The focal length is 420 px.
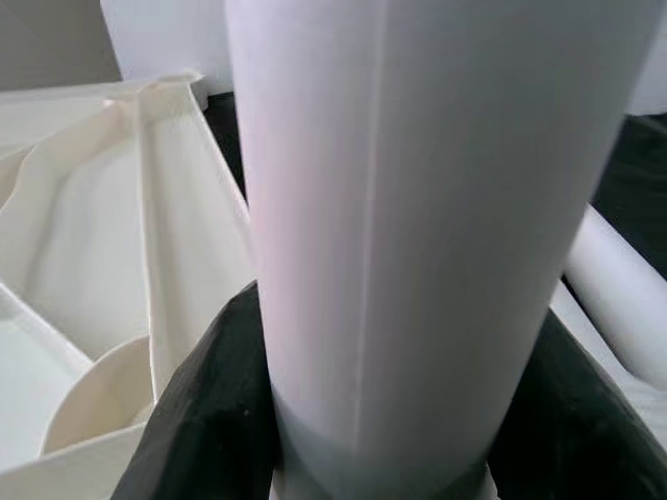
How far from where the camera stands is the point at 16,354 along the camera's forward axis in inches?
7.17

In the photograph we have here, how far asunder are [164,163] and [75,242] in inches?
4.70

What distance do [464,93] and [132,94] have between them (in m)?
0.50

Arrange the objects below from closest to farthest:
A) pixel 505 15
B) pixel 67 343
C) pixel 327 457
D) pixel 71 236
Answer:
pixel 505 15 < pixel 327 457 < pixel 67 343 < pixel 71 236

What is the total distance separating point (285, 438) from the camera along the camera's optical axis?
61 millimetres

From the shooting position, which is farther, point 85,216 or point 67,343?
point 85,216

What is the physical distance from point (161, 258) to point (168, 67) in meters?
0.32

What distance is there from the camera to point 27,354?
7.17 inches

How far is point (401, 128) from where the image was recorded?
0.04 m

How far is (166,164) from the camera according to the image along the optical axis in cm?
35.8

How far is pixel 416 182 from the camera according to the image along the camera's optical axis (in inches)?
1.78

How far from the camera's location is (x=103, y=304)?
21.0cm

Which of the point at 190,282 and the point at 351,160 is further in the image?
the point at 190,282

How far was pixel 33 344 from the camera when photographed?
0.617 feet

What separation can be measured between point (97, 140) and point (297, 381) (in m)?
0.42

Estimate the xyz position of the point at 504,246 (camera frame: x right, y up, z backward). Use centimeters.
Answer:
(2.0, 0.0, -4.9)

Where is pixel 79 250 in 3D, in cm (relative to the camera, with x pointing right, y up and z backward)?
(-15.5, -0.4, -25.5)

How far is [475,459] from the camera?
0.06 meters

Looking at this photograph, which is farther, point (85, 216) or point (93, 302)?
point (85, 216)

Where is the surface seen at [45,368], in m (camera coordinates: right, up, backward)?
(-0.120, -0.052, -0.175)

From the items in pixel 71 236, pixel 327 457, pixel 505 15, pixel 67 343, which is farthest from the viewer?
pixel 71 236

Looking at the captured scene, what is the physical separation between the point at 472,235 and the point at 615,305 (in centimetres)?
17.8
